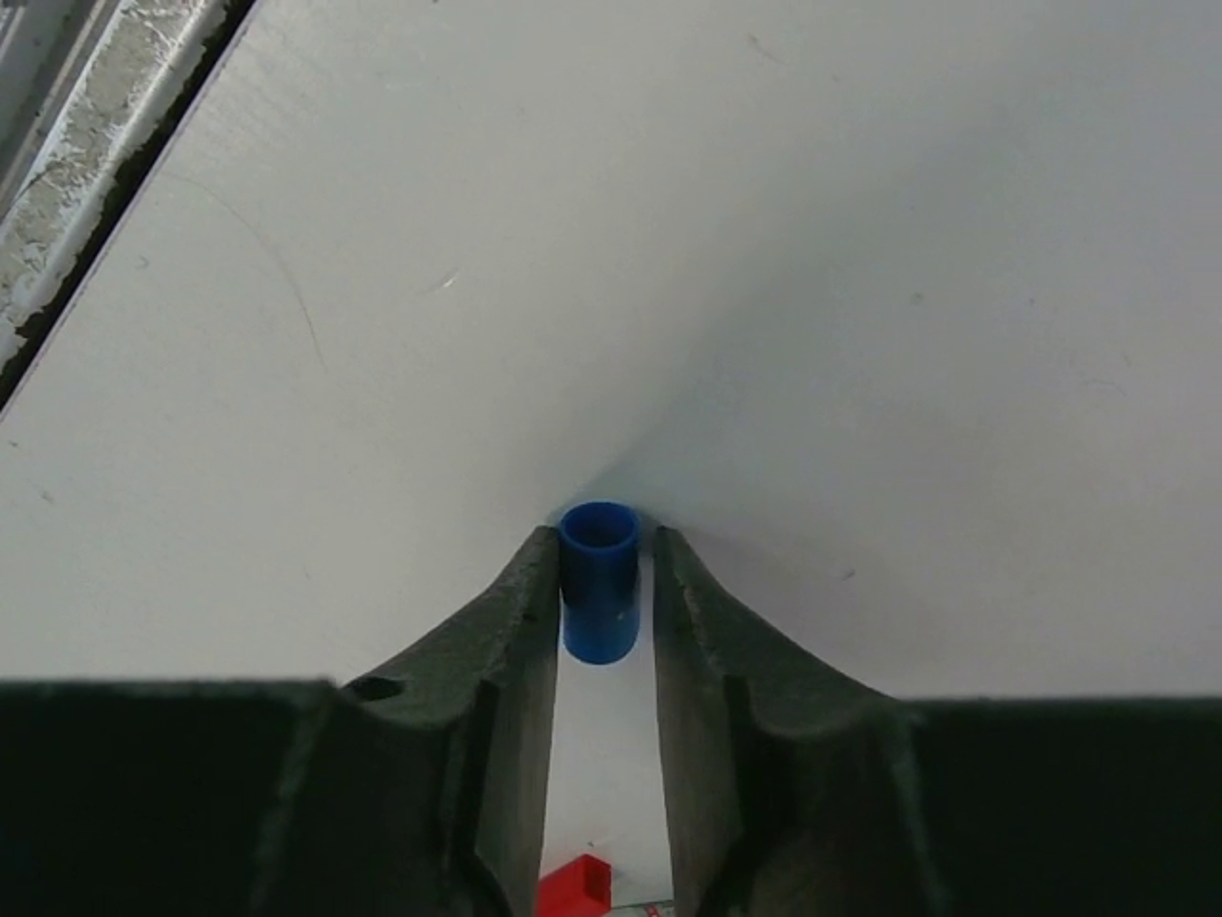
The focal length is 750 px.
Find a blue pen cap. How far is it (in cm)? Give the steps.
Location: (600, 533)
Edge pixels: (600, 503), (600, 663)
Apparent size = 663 - 503 = 160 px
Physical size ≈ 3.3 cm
Depth = focal length * physical size / apparent size = 750 * 3.3 / 160 = 15.5 cm
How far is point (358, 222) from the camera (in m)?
0.12
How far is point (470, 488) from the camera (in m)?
0.14
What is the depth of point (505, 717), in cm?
7.8
